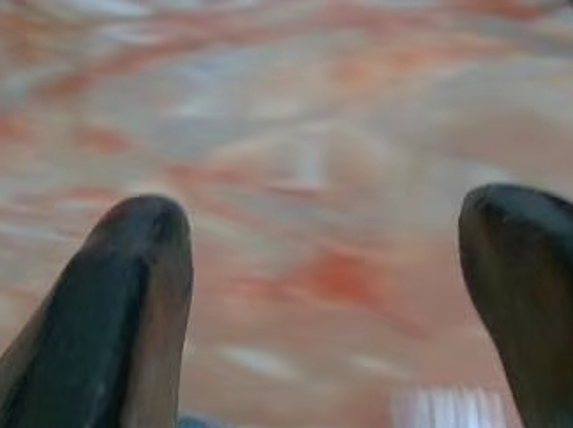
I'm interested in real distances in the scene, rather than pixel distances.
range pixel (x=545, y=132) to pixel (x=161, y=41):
0.21 m.
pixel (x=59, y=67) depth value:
0.38 m.
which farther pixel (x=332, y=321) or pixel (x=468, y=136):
Pixel (x=468, y=136).
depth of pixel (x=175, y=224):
0.09 m.
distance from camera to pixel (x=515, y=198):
0.09 m.
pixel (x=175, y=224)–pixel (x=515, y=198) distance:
0.04 m.
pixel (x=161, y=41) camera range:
0.40 m.
